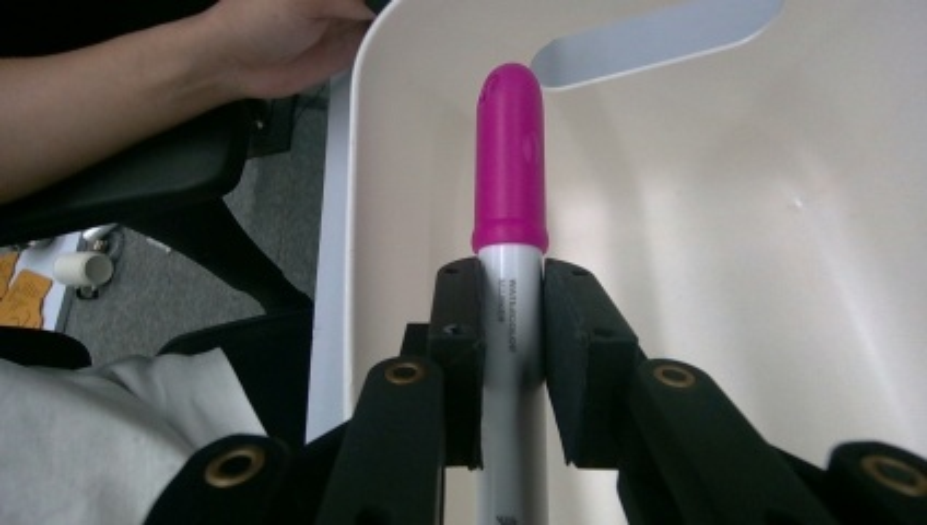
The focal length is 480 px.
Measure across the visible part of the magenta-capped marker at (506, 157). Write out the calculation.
True size ≈ 1.7 cm
Edge pixels: (477, 157), (543, 157)
Apparent size = 543 − 477 = 66 px
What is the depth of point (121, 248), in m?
1.259
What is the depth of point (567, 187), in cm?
23.7
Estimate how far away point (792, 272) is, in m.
0.205
